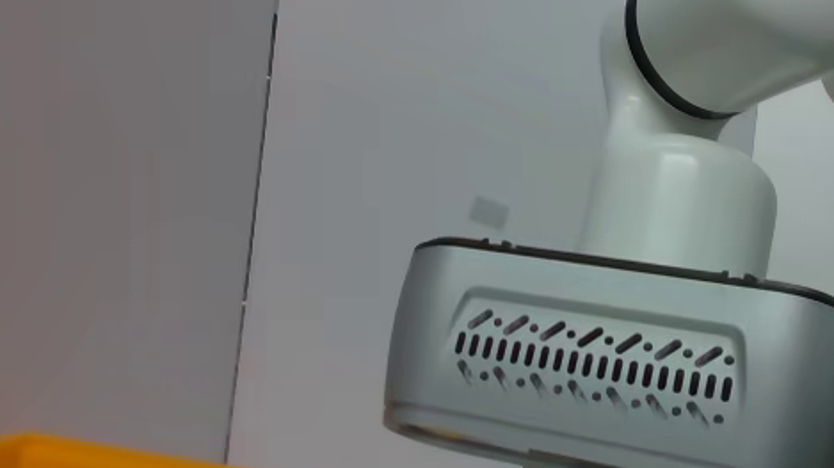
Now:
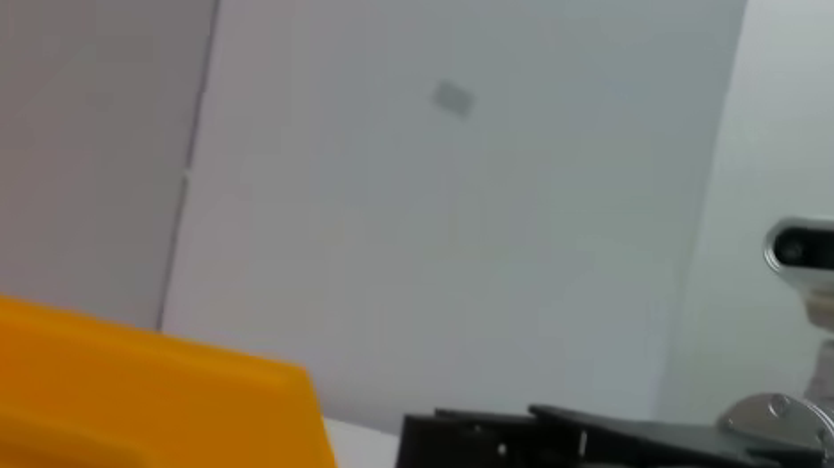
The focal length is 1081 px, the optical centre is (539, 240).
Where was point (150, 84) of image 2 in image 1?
[206, 227]
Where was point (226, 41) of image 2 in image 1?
[275, 181]
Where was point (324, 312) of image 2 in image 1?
[380, 431]
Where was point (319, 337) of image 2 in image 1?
[376, 456]
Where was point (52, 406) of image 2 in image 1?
out of view
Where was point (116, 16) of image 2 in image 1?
[172, 169]
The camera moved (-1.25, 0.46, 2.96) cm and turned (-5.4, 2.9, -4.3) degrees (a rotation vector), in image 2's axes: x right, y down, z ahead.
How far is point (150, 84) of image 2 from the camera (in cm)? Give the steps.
Same point in image 1: (206, 227)
Lens distortion: small
Corrected for the turn = (206, 227) rotated by (5.4, -2.9, 4.3) degrees = (148, 96)
Shift in y = 96 - 84 = 12 px
Pixels from centre = 96 - 240 = -144 px
Depth = (focal length · move down - pixels from centre · move ahead) / shift = (1081 · 0.46 - (-144) · 2.96) / 12 = (497.26 - (-426.24)) / 12 = 923.5 / 12 = 77.0 cm
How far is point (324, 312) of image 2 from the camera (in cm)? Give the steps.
Same point in image 1: (380, 431)
Lens distortion: small
Corrected for the turn = (380, 431) rotated by (5.4, -2.9, 4.3) degrees = (316, 314)
Shift in x = 316 - 324 = -8 px, too small to triangulate
Depth by eye ≈ 85.0 cm
